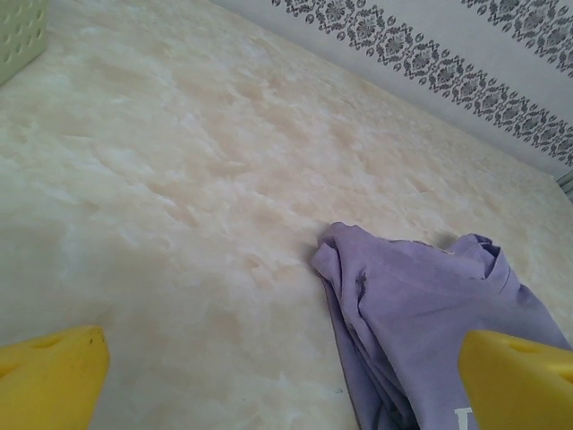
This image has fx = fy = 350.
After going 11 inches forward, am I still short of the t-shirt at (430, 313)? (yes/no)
No
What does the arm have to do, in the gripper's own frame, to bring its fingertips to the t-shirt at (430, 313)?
Right: 114 millimetres; down: 113 millimetres; forward: 142 millimetres
